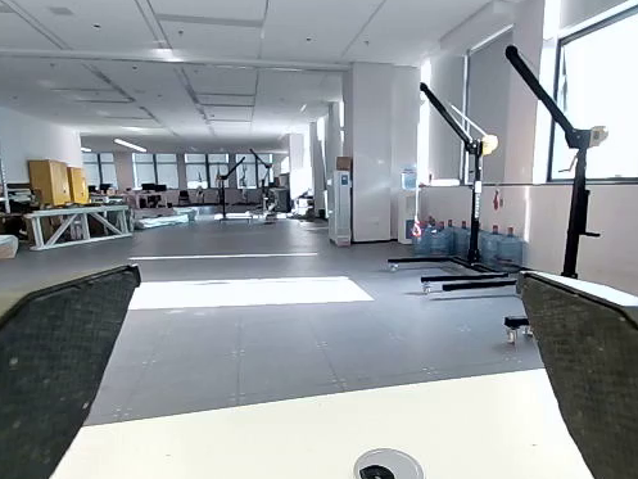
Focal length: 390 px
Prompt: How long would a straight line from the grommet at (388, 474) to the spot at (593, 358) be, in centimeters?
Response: 30.7 cm

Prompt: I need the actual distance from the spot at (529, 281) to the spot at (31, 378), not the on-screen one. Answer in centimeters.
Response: 9.7 cm

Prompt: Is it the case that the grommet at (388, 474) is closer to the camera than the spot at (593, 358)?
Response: No

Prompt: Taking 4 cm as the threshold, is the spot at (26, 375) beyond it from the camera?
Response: Yes

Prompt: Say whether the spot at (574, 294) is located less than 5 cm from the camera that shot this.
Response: No

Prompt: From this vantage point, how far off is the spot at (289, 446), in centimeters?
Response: 36.0 cm

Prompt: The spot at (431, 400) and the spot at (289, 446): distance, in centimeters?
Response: 16.7 cm

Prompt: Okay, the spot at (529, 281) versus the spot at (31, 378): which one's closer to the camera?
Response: The spot at (31, 378)

